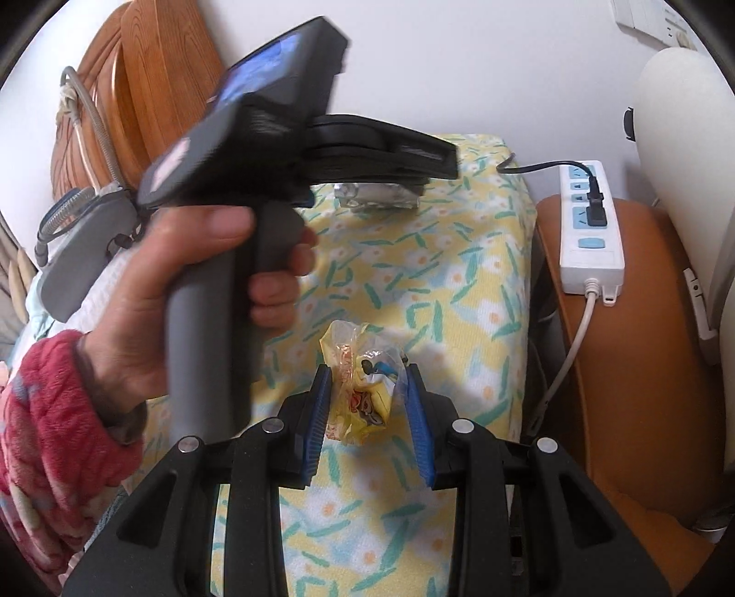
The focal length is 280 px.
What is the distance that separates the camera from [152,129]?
31.2cm

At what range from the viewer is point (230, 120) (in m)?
0.061

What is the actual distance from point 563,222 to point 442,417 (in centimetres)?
22.4

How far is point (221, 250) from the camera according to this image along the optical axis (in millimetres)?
92

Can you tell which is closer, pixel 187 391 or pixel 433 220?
pixel 187 391

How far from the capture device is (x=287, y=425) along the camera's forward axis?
7.6 centimetres

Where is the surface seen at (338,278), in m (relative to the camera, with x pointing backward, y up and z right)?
(-0.206, 0.018, -0.020)

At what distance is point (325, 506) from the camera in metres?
0.107

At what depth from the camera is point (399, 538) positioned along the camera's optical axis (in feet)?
0.294

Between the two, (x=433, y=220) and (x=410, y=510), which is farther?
(x=433, y=220)

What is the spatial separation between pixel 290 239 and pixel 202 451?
96 millimetres

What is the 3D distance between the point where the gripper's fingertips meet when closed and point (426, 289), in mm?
74

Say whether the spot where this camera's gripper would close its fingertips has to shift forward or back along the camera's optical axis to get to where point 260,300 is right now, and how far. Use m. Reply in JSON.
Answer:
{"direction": "back", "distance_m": 0.020}

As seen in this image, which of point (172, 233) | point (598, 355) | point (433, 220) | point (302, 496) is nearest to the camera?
point (172, 233)

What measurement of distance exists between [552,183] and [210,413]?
1.596 feet

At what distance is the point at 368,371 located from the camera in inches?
4.41

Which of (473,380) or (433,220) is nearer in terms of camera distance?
(473,380)

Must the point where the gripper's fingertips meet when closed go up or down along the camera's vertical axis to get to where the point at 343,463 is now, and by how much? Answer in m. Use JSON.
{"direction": "down", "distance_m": 0.041}

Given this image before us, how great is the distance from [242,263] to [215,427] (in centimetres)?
6.5

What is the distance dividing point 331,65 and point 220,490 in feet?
0.717

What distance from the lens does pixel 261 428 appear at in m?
0.072

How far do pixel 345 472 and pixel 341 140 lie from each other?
14.2 centimetres

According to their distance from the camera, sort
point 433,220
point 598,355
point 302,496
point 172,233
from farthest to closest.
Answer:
point 433,220 → point 598,355 → point 302,496 → point 172,233

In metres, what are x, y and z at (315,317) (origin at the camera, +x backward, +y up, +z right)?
(-0.187, -0.010, -0.034)

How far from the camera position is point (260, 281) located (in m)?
0.108

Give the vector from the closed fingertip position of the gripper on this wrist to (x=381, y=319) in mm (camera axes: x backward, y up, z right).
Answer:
(-41, 26, 7)

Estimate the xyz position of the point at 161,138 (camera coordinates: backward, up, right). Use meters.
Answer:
(-0.320, 0.276, -0.346)
